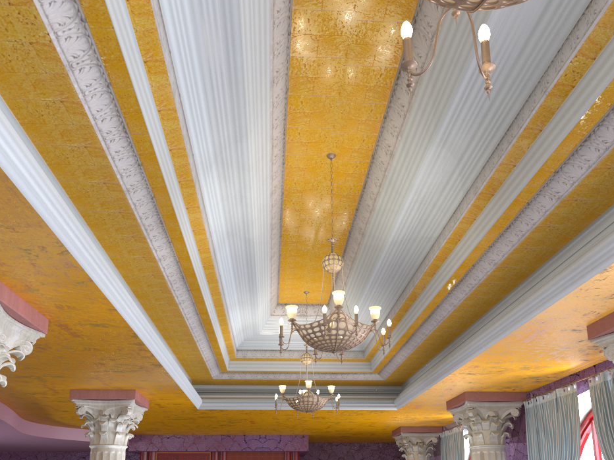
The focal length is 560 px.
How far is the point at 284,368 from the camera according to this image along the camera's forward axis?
10.6 metres

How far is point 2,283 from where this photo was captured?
4613 millimetres

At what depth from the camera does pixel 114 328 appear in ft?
18.9

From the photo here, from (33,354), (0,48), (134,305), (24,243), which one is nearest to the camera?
(0,48)

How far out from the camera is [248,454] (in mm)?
15017

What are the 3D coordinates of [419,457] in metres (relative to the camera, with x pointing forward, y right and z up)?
(13.25, 2.83, -5.58)

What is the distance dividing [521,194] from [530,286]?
1.58 m

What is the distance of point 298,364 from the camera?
34.8 feet

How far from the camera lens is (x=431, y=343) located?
27.8ft

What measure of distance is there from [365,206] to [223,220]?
5.62 ft

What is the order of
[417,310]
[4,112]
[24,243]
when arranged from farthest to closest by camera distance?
1. [417,310]
2. [24,243]
3. [4,112]

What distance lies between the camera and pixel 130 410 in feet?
28.7

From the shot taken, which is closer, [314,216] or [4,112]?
[4,112]

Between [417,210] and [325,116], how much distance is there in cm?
138

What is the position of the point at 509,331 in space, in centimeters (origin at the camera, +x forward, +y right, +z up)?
(602, 218, -107)

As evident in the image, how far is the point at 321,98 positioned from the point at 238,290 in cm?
354

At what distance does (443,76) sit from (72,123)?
8.70 feet

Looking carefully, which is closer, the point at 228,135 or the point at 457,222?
the point at 228,135

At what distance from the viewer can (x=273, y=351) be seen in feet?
34.6

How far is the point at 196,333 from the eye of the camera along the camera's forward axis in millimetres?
7995

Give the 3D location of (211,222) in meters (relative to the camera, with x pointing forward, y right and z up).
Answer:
(6.01, -0.99, 0.07)

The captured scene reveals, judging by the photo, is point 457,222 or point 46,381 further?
point 46,381

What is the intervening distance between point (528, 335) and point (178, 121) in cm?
425
